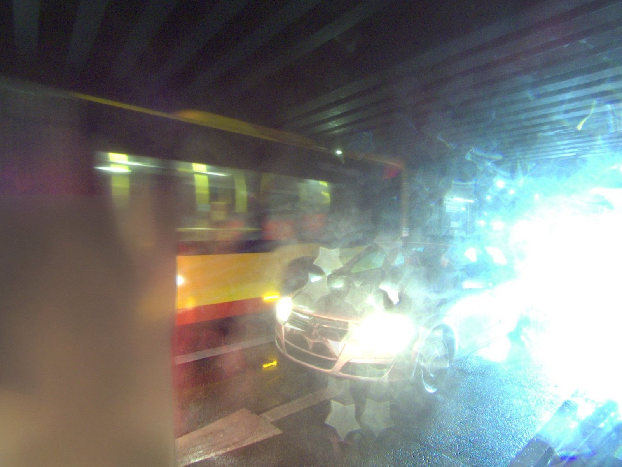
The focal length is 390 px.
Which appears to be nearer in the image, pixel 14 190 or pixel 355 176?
pixel 14 190

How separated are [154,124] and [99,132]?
645 millimetres

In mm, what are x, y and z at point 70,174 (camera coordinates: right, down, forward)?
(-2495, -588, 3831)

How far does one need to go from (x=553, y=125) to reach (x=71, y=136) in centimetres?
1612

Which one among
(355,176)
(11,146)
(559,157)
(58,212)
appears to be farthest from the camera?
(559,157)

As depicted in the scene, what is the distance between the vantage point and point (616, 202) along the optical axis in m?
65.7

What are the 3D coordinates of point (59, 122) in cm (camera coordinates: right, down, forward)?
(-254, -108, 372)

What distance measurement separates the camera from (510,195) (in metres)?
79.0

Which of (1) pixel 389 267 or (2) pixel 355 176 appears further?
(2) pixel 355 176

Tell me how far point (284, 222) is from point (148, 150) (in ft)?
8.91

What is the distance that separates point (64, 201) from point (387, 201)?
607 centimetres

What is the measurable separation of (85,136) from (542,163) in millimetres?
24428

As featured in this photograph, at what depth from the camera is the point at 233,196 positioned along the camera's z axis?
6.22m

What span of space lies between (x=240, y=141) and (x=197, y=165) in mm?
798

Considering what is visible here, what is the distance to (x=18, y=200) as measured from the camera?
3474 millimetres

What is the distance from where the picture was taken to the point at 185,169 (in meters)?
5.57

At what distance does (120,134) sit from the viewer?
4.15 meters

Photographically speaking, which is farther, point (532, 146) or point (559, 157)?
point (559, 157)

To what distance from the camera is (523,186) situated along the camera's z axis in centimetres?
7922

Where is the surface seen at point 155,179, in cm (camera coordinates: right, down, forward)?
(-213, -71, 515)

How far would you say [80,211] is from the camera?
386cm

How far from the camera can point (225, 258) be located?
515cm

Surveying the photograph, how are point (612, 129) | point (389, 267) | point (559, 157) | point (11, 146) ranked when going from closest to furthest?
point (11, 146)
point (389, 267)
point (612, 129)
point (559, 157)
